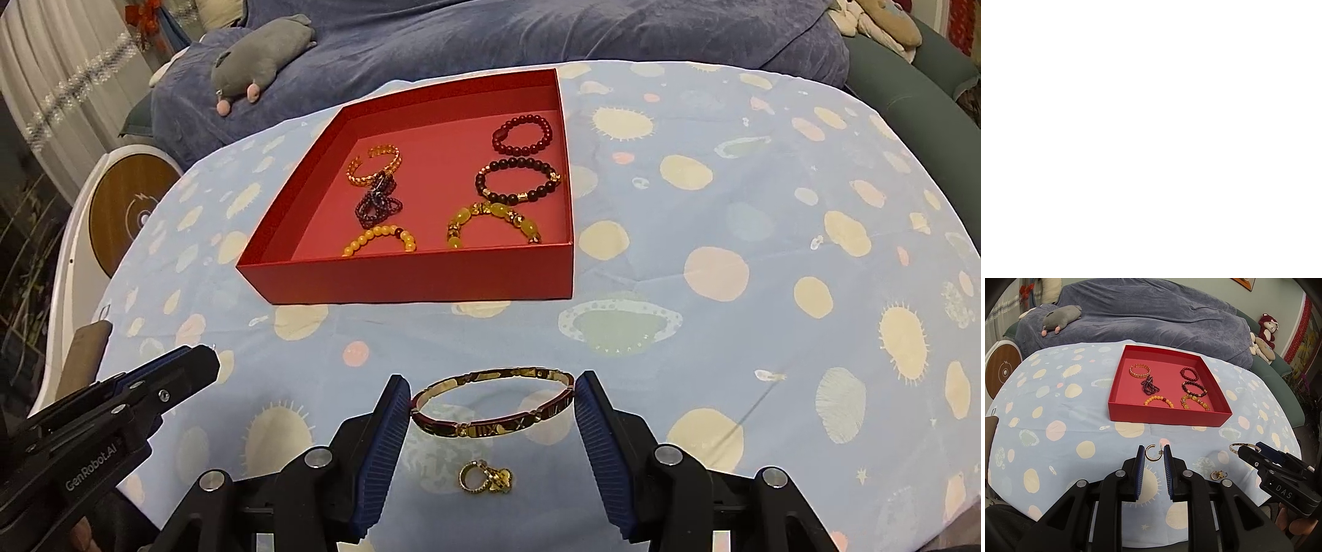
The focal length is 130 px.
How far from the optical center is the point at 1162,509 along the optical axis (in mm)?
156

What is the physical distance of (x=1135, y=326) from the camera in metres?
0.764

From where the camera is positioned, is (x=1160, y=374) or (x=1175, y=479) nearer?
(x=1175, y=479)

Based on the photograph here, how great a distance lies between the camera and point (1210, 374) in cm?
32.1

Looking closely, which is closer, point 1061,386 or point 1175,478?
point 1175,478

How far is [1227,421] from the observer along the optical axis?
0.288m

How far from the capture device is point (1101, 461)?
7.34 inches

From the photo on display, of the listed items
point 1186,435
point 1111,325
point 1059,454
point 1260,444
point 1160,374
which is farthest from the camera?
point 1111,325

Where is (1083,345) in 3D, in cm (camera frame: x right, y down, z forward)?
(-28.7, -28.1, 41.3)

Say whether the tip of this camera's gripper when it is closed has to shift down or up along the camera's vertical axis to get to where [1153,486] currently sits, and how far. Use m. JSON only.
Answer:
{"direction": "down", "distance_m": 0.076}

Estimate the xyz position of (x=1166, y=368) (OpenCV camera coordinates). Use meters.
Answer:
(0.038, -0.137, 0.371)

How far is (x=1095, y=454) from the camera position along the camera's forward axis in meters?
0.191

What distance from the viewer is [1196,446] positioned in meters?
0.233

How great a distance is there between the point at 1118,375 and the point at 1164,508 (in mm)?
268

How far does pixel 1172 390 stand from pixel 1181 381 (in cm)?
5.5

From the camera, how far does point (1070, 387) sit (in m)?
0.267

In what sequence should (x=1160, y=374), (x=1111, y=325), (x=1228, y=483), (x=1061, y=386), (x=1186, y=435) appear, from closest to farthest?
(x=1228, y=483), (x=1186, y=435), (x=1061, y=386), (x=1160, y=374), (x=1111, y=325)

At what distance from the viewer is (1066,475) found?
15.7 cm

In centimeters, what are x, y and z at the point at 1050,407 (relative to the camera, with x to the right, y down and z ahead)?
(-23.2, -1.6, 22.3)

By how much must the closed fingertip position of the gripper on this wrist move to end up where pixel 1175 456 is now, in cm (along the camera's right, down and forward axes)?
(3.7, 3.8, 8.4)

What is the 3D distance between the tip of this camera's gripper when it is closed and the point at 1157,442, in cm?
9.6

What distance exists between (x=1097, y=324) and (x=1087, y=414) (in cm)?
90.9

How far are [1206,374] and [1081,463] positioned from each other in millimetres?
371

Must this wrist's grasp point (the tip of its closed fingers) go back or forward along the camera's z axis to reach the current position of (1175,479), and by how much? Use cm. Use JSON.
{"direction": "back", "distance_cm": 5.9}

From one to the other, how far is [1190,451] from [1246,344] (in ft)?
4.775

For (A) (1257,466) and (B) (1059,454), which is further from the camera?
(B) (1059,454)
